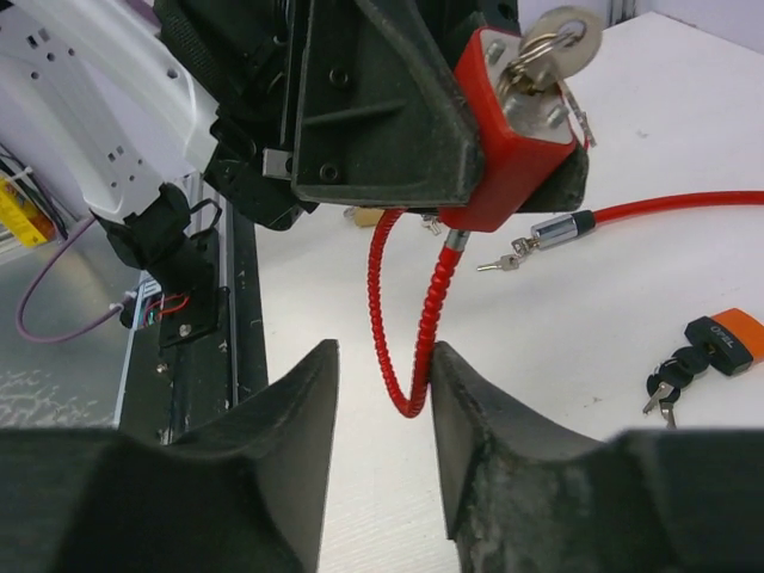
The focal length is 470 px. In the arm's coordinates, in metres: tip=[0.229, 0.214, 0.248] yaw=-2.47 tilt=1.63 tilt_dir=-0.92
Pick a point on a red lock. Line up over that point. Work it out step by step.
Red lock: pixel (527, 134)
Spot straight below the gripper: (480, 552)
Gap right in the picture ≈ 0.047 m
Gap up in the picture ≈ -0.008 m, ignoring height (the point only appears above the landing spot because of the viewpoint)
Picture right, in the arm's axes = (cos(yaw), sin(yaw)) = (cos(-2.47), sin(-2.47)) = (-0.783, -0.622)
Picture up, in the arm's axes = (-sin(yaw), cos(yaw)) = (0.622, -0.783)
Move = gap right * picture right + gap up * picture up = 0.047 * (-0.783, -0.622) + (-0.008) * (0.622, -0.783) = (-0.042, -0.023) m
New position = tip + move = (0.229, 0.214) + (-0.042, -0.023) = (0.187, 0.191) m
Length of the move = sqrt((-0.042)^2 + (-0.023)^2) = 0.048 m
Lined up before moving (within 0.02 m)? 0.048 >= 0.02, so no
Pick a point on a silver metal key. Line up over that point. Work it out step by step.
Silver metal key: pixel (664, 388)
Spot straight below the gripper: (480, 552)
Gap right in the picture ≈ 0.150 m
Gap up in the picture ≈ 0.095 m
Picture right, in the arm's axes = (cos(yaw), sin(yaw)) = (cos(-2.47), sin(-2.47)) = (-0.783, -0.622)
Picture up, in the arm's axes = (-sin(yaw), cos(yaw)) = (0.622, -0.783)
Move = gap right * picture right + gap up * picture up = 0.150 * (-0.783, -0.622) + 0.095 * (0.622, -0.783) = (-0.058, -0.168) m
New position = tip + move = (0.229, 0.214) + (-0.058, -0.168) = (0.171, 0.046) m
Length of the move = sqrt((-0.058)^2 + (-0.168)^2) = 0.178 m
Lined up before moving (within 0.02 m)? 0.178 >= 0.02, so no
